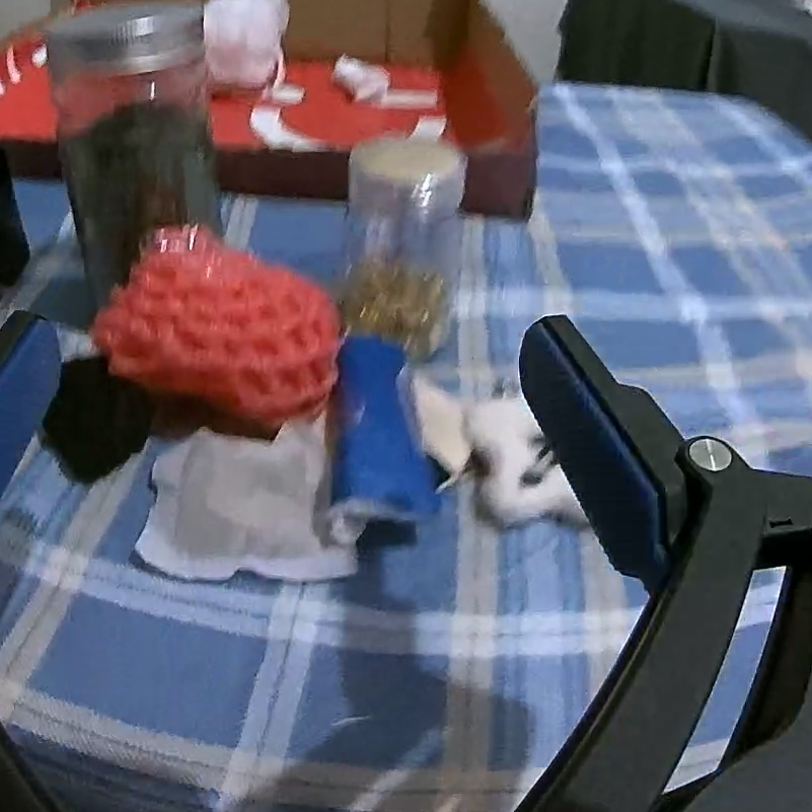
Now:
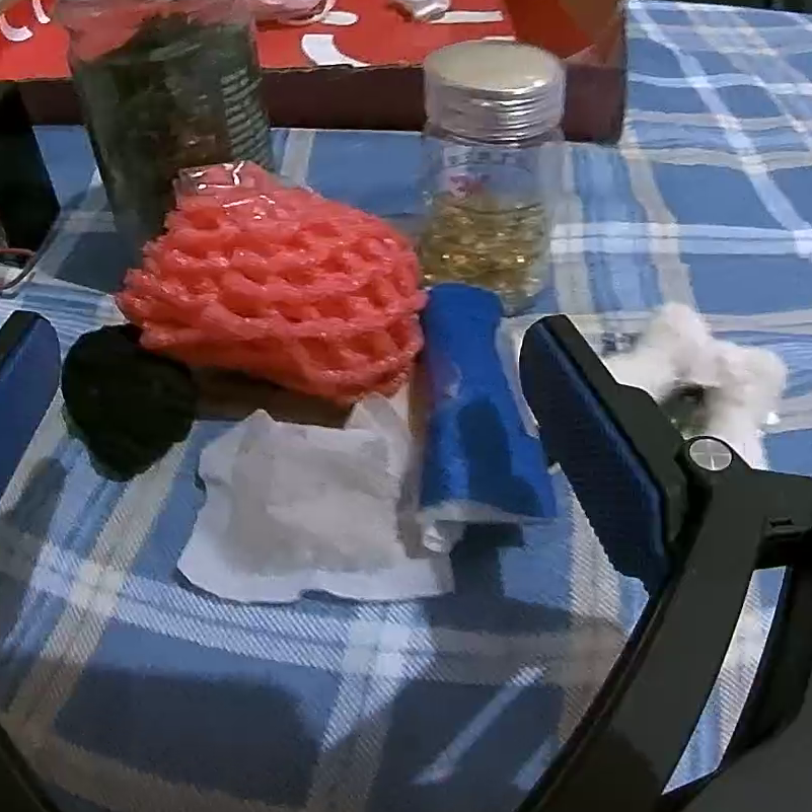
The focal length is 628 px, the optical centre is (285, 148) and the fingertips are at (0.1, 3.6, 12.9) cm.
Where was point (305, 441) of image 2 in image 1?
[240, 453]
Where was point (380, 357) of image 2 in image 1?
[302, 388]
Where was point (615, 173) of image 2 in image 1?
[521, 246]
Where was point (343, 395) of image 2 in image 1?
[271, 418]
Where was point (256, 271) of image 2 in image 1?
[206, 315]
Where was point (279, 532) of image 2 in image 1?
[217, 525]
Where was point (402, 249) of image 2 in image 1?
[323, 305]
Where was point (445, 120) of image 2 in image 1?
[364, 201]
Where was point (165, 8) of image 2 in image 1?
[140, 93]
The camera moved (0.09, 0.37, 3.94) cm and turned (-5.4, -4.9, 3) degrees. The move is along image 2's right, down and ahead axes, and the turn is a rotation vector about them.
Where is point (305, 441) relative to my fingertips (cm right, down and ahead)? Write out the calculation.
Same point in image 1: (240, 453)
Lens distortion: too large to triangulate
Depth by eye ≈ 13.4 cm
Right of the camera ≈ 0.5 cm
Down from the camera ≈ 6.8 cm
From the fingertips = (right, down, depth) − fingertips = (0.5, 6.8, 13.4) − (0.1, 3.6, 12.9) = (0.4, 3.2, 0.5) cm
Would the fingertips close on that exact spot? no
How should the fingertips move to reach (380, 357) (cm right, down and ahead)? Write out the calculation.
Same point in image 1: (302, 388)
Lens distortion: too large to triangulate
Depth by eye ≈ 14.4 cm
Right of the camera ≈ 2.3 cm
Down from the camera ≈ 5.0 cm
From the fingertips = (right, down, depth) − fingertips = (2.3, 5.0, 14.4) − (0.1, 3.6, 12.9) = (2.2, 1.4, 1.5) cm
Would the fingertips close on that exact spot? maybe
